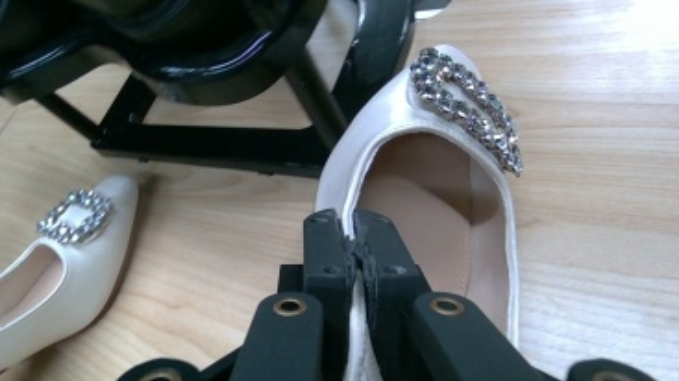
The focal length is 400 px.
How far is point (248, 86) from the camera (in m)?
0.170
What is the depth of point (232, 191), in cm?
28.0
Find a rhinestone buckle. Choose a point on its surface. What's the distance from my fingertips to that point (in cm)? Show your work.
Where the fingertips would meet: pixel (343, 245), depth ≈ 11.2 cm
Rhinestone buckle: pixel (63, 233), depth ≈ 26.0 cm
Forward = object depth − fingertip depth = 26.0 − 11.2 = 14.8 cm
Right of the fingertips ≈ -17.0 cm
Down from the fingertips ≈ 0.2 cm
Total distance = √(forward² + right² + down²) = √(14.8² + (-17.0)² + 0.2²) = 22.5 cm
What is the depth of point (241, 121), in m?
0.308
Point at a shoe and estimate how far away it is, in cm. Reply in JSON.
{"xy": [65, 269], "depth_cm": 24.9}
